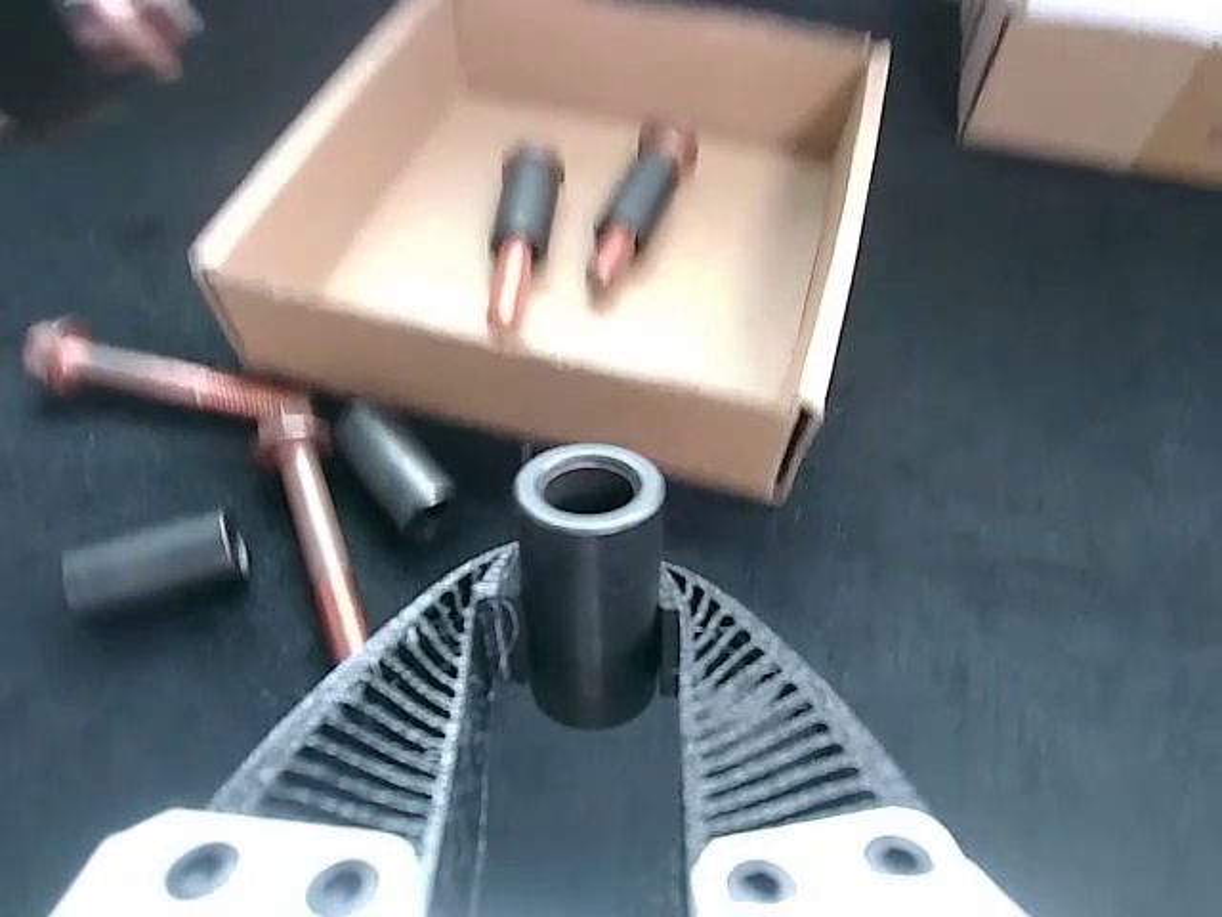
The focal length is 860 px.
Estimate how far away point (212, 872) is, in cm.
7.4
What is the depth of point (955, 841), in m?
0.18
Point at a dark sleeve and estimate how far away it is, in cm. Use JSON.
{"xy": [589, 553], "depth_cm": 10.6}
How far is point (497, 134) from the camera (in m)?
0.31
